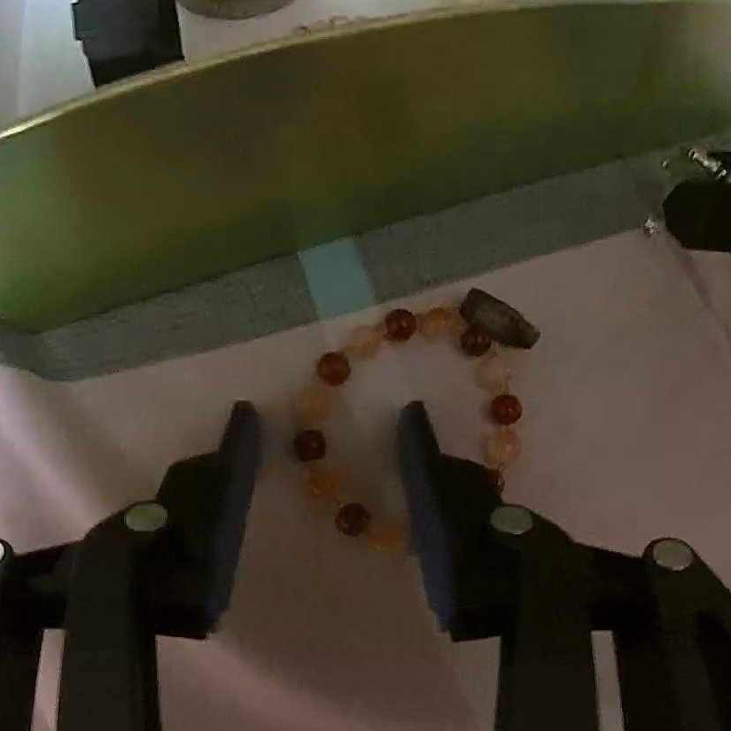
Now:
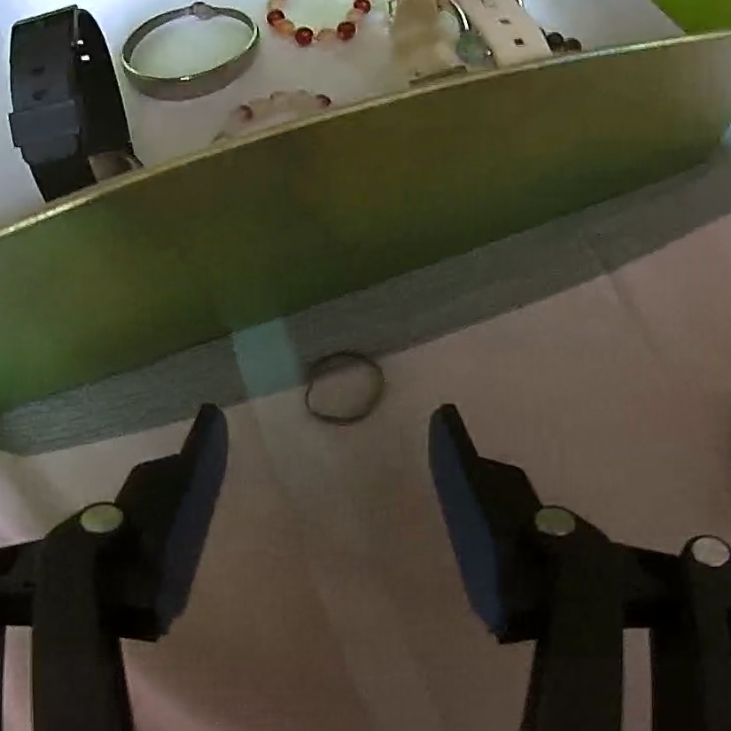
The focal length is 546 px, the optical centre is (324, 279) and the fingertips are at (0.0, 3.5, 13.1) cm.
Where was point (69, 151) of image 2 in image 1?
[135, 48]
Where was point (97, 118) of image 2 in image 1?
[165, 16]
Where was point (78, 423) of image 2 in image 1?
[126, 344]
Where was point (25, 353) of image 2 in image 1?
[66, 263]
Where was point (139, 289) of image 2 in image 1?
[196, 196]
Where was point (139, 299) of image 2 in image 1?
[195, 208]
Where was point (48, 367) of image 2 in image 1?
[92, 281]
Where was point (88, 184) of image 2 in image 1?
[153, 68]
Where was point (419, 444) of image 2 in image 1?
[489, 378]
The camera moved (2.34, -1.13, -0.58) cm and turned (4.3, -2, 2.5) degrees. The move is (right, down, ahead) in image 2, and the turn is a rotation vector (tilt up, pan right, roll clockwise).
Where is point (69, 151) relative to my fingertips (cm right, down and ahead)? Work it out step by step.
Match in image 1: (135, 48)
Lens distortion: too large to triangulate
Depth by eye ≈ 13.1 cm
Right of the camera ≈ -6.8 cm
Down from the camera ≈ -3.4 cm
From the fingertips = (right, down, depth) - fingertips = (-6.8, -3.4, 13.1) - (0.0, 3.5, 13.1) = (-6.8, -6.9, 0.0) cm
Would the fingertips close on that exact spot? no
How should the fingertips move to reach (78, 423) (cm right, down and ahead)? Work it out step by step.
Match in image 1: (126, 344)
Lens distortion: too large to triangulate
Depth by eye ≈ 13.8 cm
Right of the camera ≈ -6.9 cm
Down from the camera ≈ 4.0 cm
From the fingertips = (right, down, depth) - fingertips = (-6.9, 4.0, 13.8) - (0.0, 3.5, 13.1) = (-6.9, 0.5, 0.7) cm
Would the fingertips close on that exact spot? no
